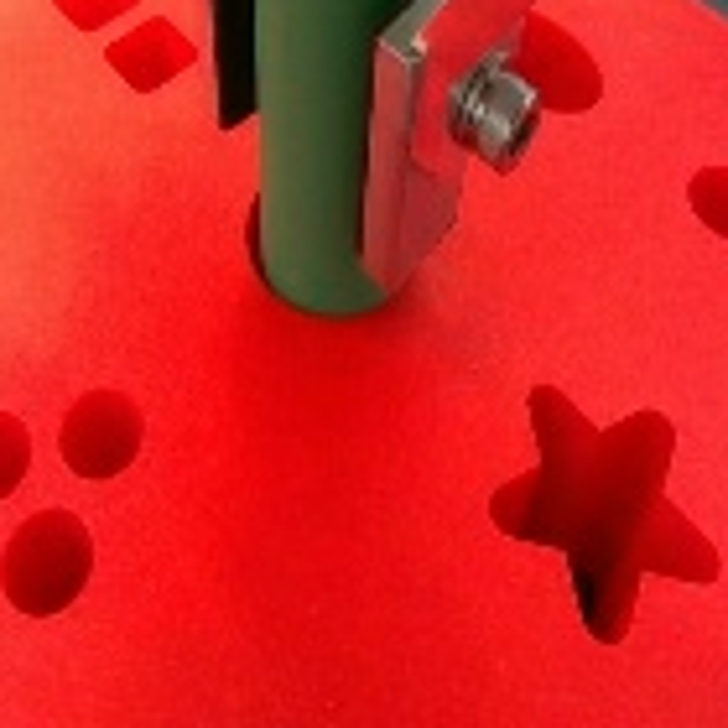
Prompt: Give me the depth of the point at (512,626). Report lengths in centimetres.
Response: roughly 13.2 centimetres

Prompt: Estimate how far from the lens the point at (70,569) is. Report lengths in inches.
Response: roughly 5.5 inches

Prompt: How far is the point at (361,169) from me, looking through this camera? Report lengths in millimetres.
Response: roughly 137 millimetres

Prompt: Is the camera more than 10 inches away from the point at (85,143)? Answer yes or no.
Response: no

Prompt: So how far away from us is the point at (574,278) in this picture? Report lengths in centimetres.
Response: roughly 16.8 centimetres

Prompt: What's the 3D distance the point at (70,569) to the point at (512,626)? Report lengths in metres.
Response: roughly 0.076 metres

